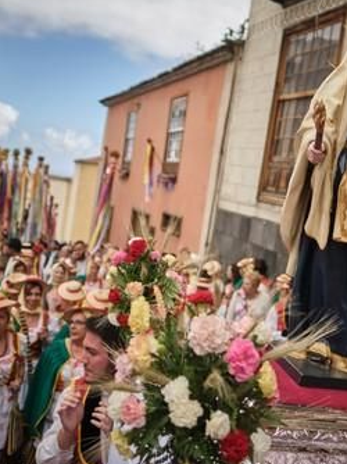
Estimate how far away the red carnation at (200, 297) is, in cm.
322.9
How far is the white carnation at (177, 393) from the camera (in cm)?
179.2
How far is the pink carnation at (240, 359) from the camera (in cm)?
181.4
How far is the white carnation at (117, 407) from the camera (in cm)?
189.2
